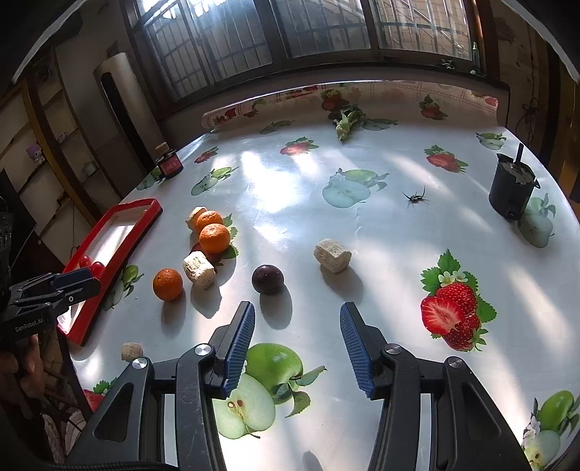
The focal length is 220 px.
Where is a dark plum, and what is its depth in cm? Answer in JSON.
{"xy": [267, 279], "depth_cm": 18.6}
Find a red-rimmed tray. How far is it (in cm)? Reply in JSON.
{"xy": [120, 249], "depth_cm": 27.5}
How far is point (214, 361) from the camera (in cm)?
7.3
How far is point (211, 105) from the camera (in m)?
1.420
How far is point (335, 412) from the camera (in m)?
0.121
